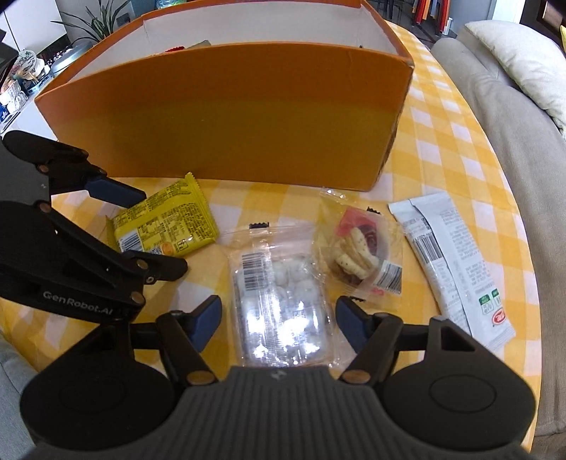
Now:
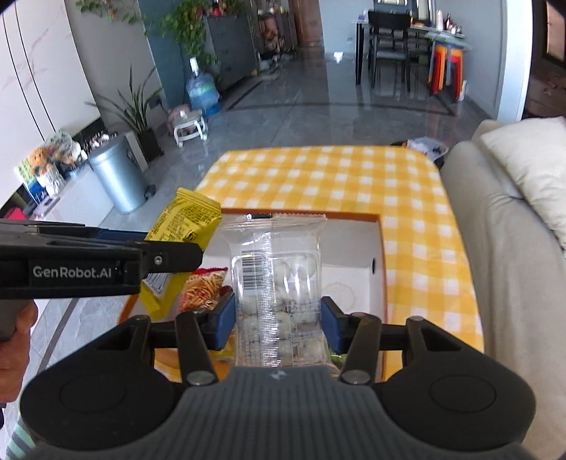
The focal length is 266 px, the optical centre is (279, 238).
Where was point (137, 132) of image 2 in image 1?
hidden
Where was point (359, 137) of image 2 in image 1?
hidden
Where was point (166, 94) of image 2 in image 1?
[135, 10]
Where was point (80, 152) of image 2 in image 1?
[43, 67]
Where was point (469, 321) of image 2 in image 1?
[480, 139]
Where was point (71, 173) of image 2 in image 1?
[34, 88]
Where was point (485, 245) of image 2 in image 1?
[476, 113]
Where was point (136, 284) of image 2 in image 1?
on the gripper
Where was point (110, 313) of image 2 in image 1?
hidden
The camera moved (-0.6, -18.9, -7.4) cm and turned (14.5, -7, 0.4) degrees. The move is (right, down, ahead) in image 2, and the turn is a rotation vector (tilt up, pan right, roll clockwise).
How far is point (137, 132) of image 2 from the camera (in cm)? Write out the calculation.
Same point in image 1: hidden, so can't triangulate
Estimated depth ≈ 160.7 cm
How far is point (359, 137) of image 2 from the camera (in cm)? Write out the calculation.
Same point in image 1: hidden, so can't triangulate
Estimated depth ≈ 158.0 cm
